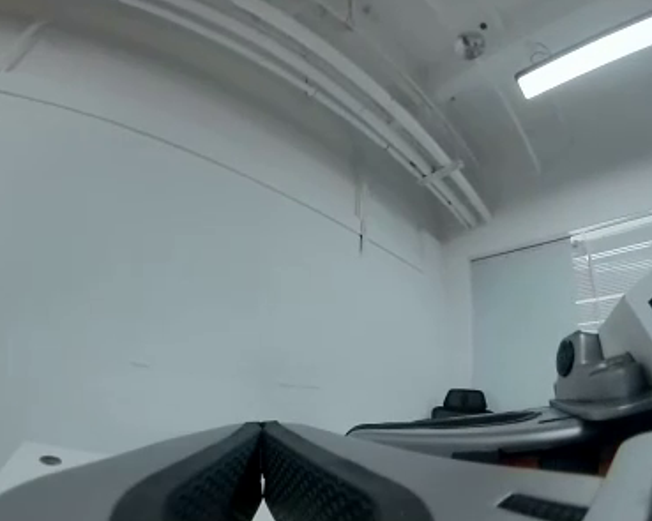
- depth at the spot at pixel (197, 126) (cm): 124
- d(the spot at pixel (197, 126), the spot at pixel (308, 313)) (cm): 117
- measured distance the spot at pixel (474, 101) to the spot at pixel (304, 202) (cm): 190
